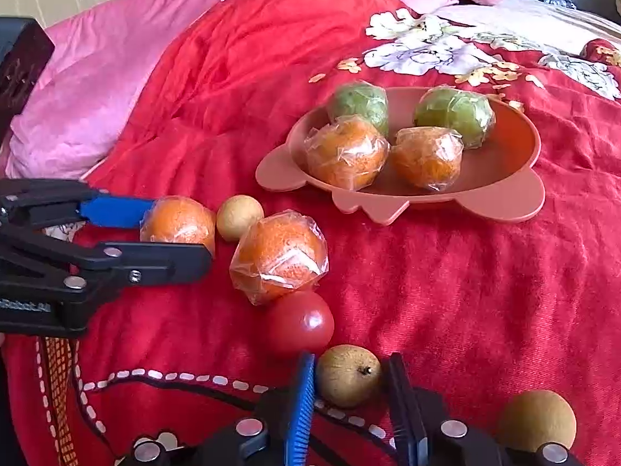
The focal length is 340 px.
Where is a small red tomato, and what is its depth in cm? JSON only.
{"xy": [300, 324], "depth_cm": 12.4}
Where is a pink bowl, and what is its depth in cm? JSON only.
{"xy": [499, 186], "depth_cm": 14.3}
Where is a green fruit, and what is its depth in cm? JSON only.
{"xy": [466, 111], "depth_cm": 17.4}
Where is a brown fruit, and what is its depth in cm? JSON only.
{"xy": [349, 371], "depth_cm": 11.1}
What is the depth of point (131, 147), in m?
0.301
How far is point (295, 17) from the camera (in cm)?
33.0
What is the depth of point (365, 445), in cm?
10.6
